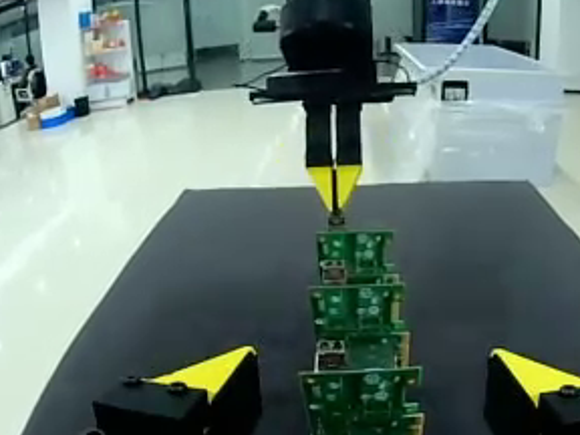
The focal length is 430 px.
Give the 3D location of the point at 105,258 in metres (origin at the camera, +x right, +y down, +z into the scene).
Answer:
(-1.026, 0.229, 2.180)

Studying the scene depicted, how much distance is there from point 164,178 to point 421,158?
73.28 inches

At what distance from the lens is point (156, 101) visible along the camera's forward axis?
17.989 feet

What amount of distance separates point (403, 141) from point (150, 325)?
265.3cm

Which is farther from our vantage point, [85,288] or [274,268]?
[85,288]

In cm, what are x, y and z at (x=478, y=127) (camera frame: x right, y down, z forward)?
(105.0, -51.0, 218.7)

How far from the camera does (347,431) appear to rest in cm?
23.5

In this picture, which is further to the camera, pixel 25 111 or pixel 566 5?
pixel 25 111

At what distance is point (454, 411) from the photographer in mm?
332

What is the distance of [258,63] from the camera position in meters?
5.424

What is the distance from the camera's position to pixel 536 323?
16.11 inches

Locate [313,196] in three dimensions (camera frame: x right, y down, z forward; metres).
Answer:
(0.042, -0.039, 0.778)

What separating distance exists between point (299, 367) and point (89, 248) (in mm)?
2226

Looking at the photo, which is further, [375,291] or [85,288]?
[85,288]

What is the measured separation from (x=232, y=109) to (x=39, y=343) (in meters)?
3.548

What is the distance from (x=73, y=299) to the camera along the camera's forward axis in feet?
6.209

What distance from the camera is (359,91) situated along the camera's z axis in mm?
324

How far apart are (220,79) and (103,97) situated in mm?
1699

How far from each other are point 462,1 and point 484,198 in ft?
15.431

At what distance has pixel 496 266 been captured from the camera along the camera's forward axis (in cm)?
51.6

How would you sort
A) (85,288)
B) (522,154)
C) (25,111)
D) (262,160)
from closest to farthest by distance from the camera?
(85,288)
(522,154)
(262,160)
(25,111)

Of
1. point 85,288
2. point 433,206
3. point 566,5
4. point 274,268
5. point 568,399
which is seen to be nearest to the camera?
point 568,399

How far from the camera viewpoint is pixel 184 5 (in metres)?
5.197
